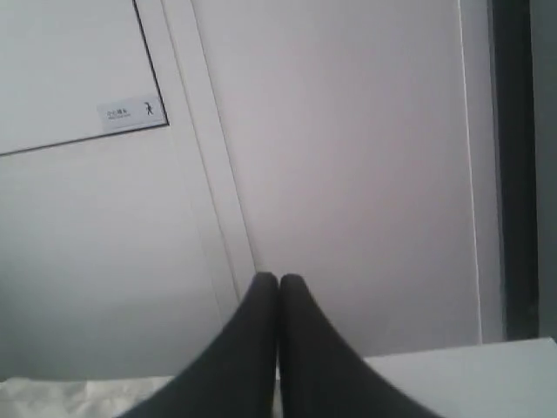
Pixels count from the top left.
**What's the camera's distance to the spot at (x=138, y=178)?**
88.9 centimetres

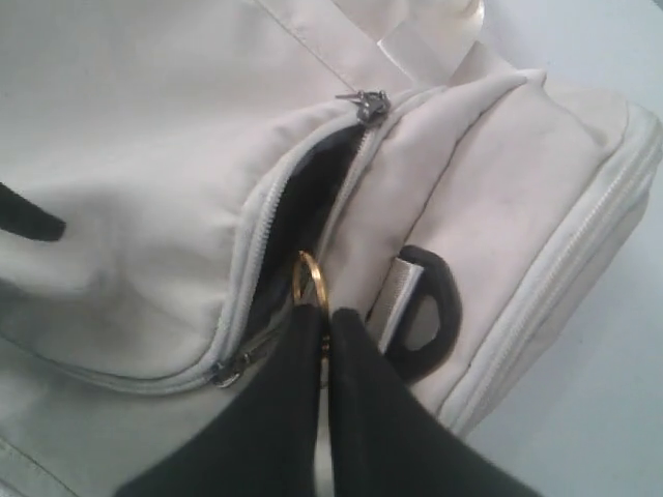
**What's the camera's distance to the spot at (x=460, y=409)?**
15.8 centimetres

